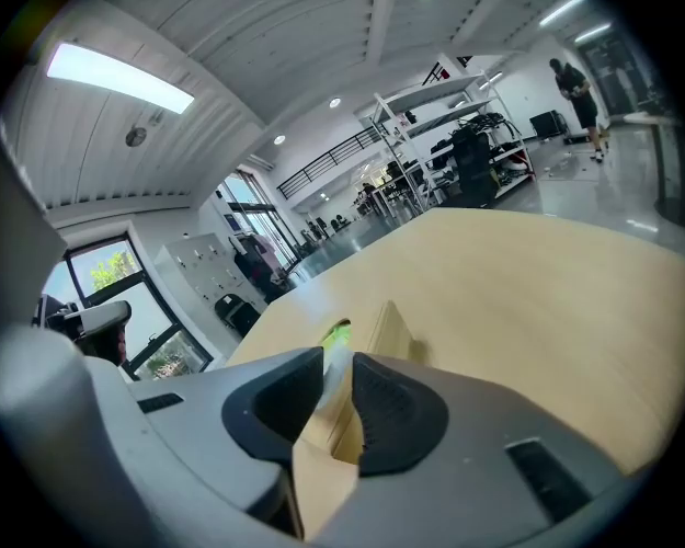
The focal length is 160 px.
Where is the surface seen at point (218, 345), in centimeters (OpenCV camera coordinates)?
(-149.7, 88.1, 164.4)

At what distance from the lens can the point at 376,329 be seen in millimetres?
156

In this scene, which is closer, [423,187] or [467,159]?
[467,159]

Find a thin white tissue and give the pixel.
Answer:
[326,385]

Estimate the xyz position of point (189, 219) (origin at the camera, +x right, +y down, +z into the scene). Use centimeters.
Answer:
(-255.0, -89.1, 207.7)

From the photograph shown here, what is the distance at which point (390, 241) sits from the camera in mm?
634

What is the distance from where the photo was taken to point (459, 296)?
22.4 centimetres

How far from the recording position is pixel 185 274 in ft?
4.502

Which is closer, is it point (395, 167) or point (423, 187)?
point (423, 187)

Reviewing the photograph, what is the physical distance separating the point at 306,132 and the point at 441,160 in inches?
181.60

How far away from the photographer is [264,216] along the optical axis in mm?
4374

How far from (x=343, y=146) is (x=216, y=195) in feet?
12.981

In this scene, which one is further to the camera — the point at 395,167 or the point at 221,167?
the point at 395,167

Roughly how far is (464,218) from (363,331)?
49.6 centimetres

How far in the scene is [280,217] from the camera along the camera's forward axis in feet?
15.321

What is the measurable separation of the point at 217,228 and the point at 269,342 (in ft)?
10.559

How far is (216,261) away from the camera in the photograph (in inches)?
73.38

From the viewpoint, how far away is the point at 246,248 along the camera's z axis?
2805mm

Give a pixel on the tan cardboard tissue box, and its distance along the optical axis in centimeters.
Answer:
[389,327], 17.3 centimeters
